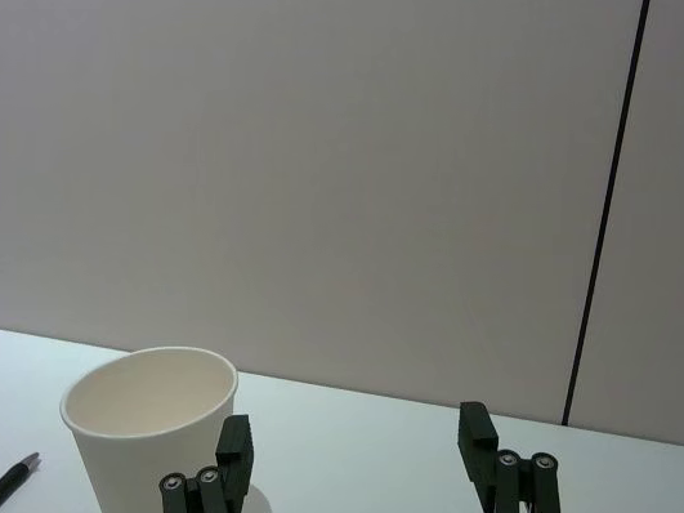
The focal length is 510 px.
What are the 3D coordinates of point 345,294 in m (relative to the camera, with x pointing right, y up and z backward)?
(0.003, -0.033, -0.437)

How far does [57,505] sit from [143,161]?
0.279 metres

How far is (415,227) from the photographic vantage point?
400 mm

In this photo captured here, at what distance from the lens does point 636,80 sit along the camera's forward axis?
324 mm

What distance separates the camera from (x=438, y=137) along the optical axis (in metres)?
0.373

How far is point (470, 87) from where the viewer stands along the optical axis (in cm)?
35.5

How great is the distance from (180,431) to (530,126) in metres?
0.292

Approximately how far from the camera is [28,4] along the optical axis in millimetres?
432

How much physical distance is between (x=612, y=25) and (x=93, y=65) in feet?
1.304

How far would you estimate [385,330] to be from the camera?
438 millimetres

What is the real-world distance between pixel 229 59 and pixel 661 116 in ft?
1.011

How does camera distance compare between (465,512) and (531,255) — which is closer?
(465,512)

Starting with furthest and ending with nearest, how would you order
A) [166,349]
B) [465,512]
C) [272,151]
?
[272,151] > [465,512] > [166,349]

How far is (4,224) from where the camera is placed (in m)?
0.523

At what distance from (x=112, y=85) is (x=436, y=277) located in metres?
0.317

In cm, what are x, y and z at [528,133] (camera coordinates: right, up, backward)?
(13.0, 8.5, -35.4)

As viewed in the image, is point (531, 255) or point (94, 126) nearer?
point (531, 255)

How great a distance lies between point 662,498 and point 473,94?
1.024 feet

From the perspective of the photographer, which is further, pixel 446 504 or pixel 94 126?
pixel 94 126

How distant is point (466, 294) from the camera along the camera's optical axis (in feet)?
1.330

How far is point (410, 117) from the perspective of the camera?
37.4cm

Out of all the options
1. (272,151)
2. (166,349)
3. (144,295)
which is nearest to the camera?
(166,349)

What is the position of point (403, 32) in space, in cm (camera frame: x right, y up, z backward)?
(4.3, 15.5, -35.7)
